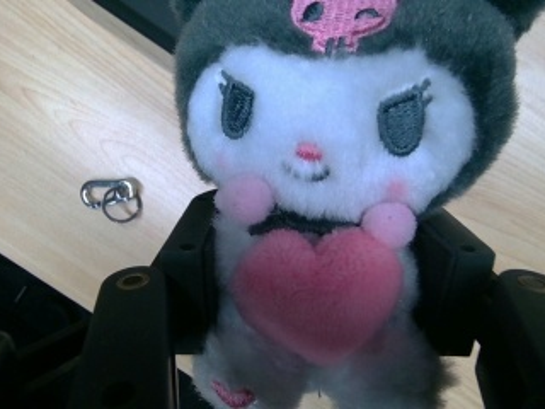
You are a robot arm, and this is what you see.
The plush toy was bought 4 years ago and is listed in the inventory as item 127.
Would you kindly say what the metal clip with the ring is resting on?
The metal clip with the ring is resting on the table.
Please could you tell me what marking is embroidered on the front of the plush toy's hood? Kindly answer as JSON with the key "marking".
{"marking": "skull"}
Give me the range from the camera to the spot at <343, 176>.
~7.2 cm
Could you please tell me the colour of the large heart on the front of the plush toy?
Pink
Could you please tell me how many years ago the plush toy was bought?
The plush toy was bought 4 years ago.
